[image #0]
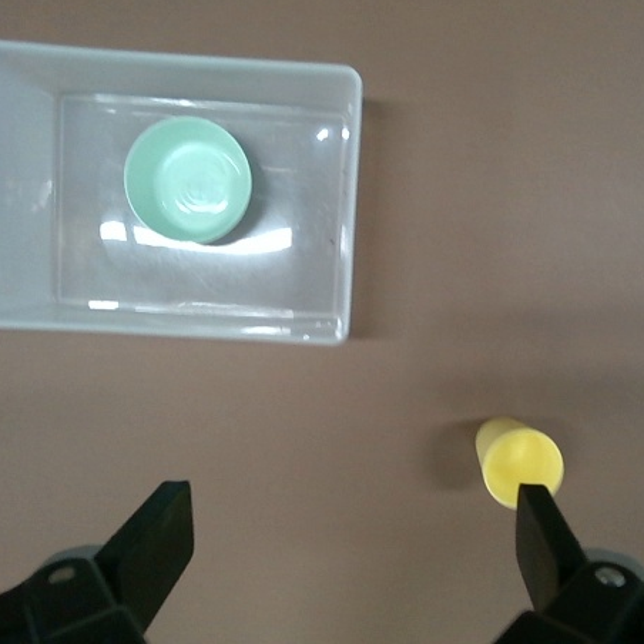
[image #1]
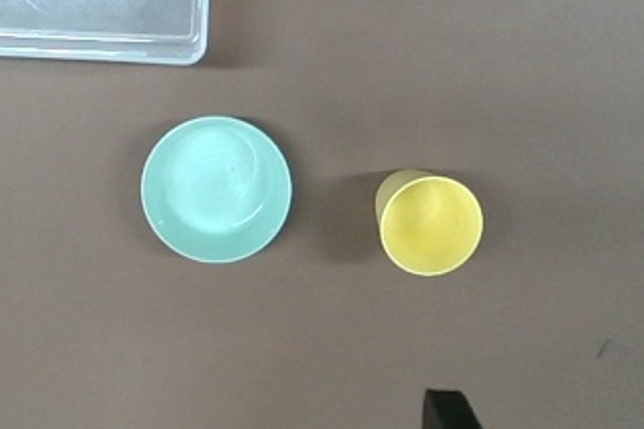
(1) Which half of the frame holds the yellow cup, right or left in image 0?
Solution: right
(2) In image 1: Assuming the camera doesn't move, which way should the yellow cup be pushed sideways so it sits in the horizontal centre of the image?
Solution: left
